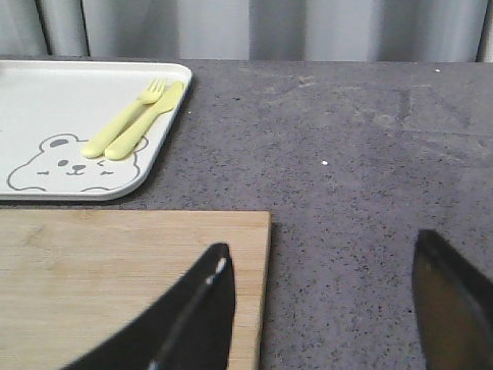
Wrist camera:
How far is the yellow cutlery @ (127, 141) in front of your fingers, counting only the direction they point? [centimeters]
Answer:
36.5 cm
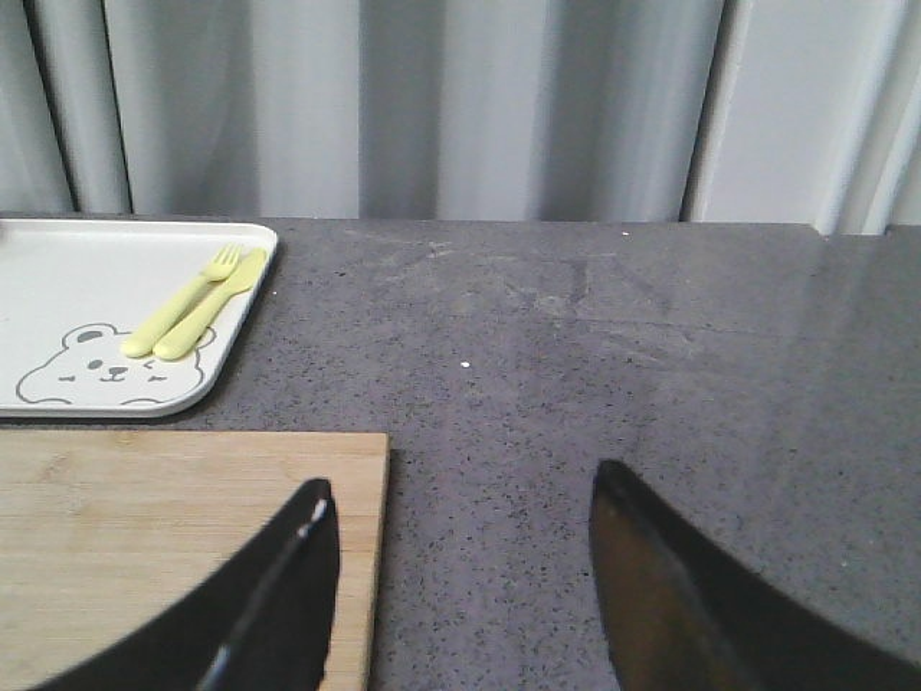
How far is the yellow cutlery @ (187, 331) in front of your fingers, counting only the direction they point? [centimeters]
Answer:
36.7 cm
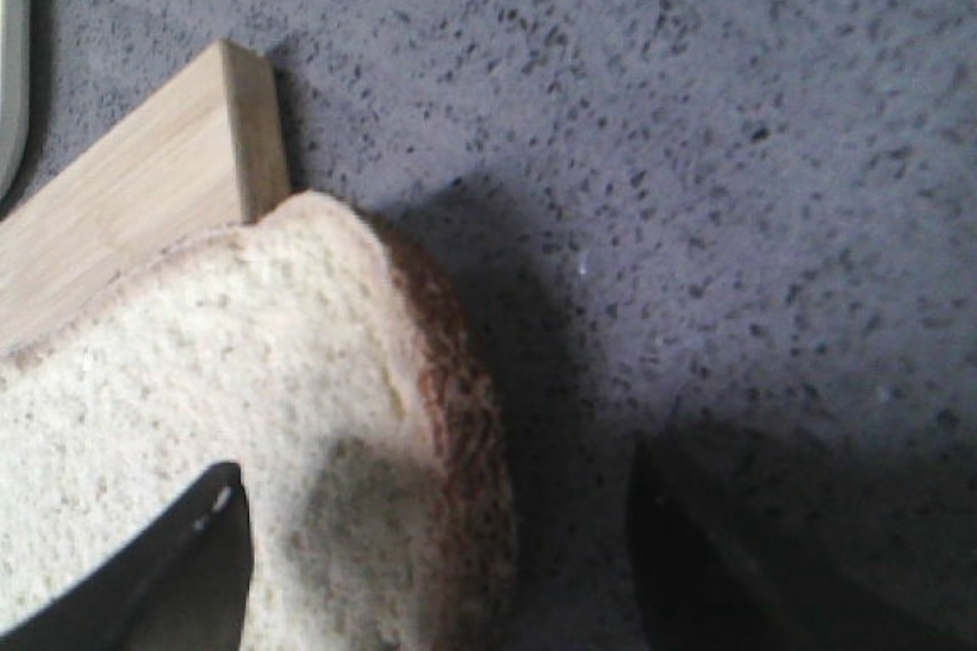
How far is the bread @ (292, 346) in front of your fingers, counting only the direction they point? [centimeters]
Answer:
3.0 cm
